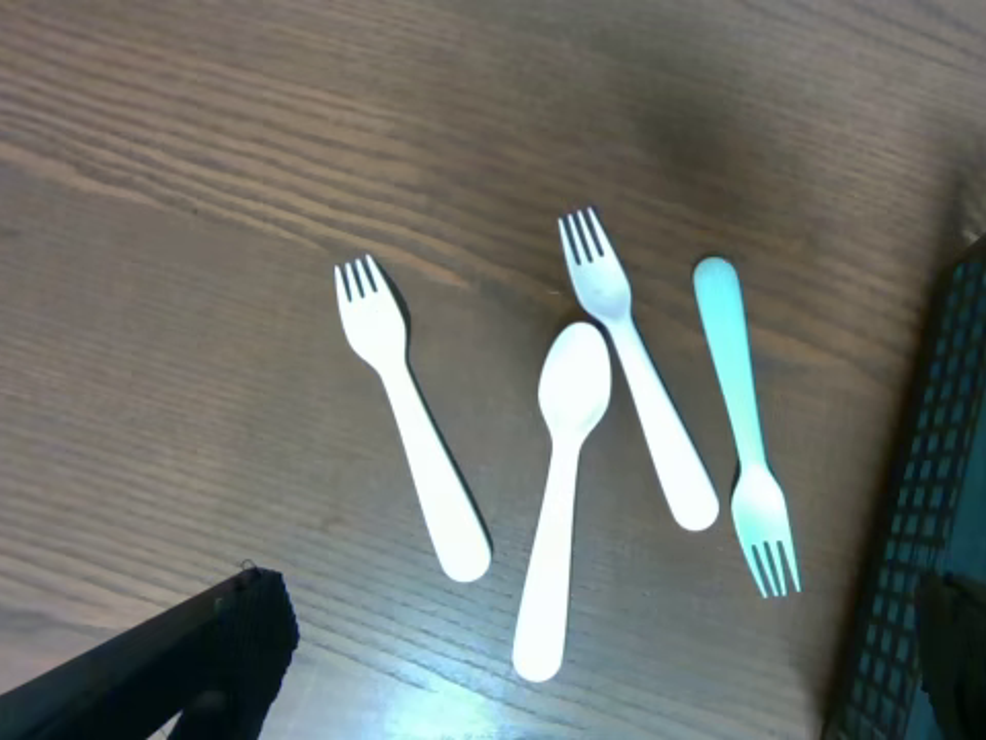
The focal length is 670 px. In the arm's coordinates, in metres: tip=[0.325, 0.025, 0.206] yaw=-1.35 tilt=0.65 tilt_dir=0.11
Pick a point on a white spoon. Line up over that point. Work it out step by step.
White spoon: pixel (576, 373)
Spot straight below the gripper: (554, 533)
Offset right in the picture ≈ 0.009 m
Offset up in the picture ≈ 0.074 m
Picture right, in the arm's axes = (cos(yaw), sin(yaw)) = (cos(-1.35), sin(-1.35)) = (0.219, -0.976)
Picture up, in the arm's axes = (-sin(yaw), cos(yaw)) = (0.976, 0.219)
Move = offset right × picture right + offset up × picture up = 0.009 × (0.219, -0.976) + 0.074 × (0.976, 0.219) = (0.074, 0.007) m
New position = tip + move = (0.325, 0.025) + (0.074, 0.007) = (0.399, 0.032) m
Distance to move = √(0.074² + 0.007²) = 0.074 m
Already lined up (within 0.02 m)? 0.074 ≥ 0.02, so no
